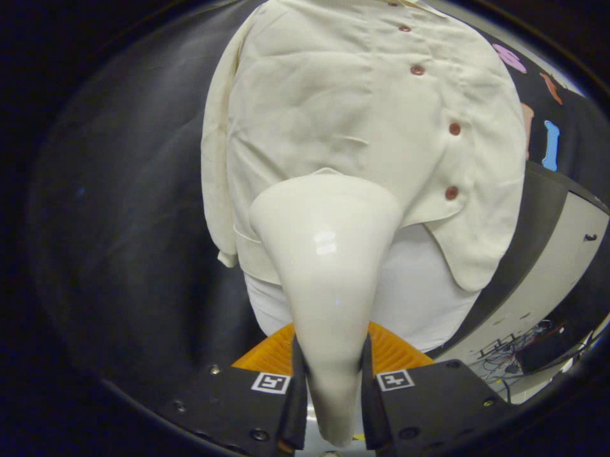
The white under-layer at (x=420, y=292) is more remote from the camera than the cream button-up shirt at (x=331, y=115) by 6.2 cm.
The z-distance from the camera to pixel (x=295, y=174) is 17.5 cm.
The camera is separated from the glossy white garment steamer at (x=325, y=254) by 9.4 cm.
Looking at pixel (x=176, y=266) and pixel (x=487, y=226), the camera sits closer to pixel (x=487, y=226).
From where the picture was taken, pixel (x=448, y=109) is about 12.2 cm away.
